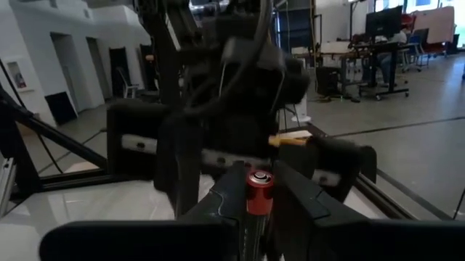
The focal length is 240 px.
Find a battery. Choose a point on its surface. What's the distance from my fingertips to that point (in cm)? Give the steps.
Where the fingertips would meet: at (257, 171), depth ≈ 10.9 cm
Battery: at (260, 180), depth ≈ 9.8 cm
Forward = object depth - fingertip depth = 9.8 - 10.9 = -1.1 cm
Right of the fingertips ≈ 0.0 cm
Down from the fingertips ≈ 0.2 cm
Total distance = √(forward² + right² + down²) = √((-1.1)² + 0.0² + 0.2²) = 1.1 cm
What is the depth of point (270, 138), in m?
0.184
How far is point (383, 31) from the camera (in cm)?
389.2
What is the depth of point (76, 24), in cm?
531.4
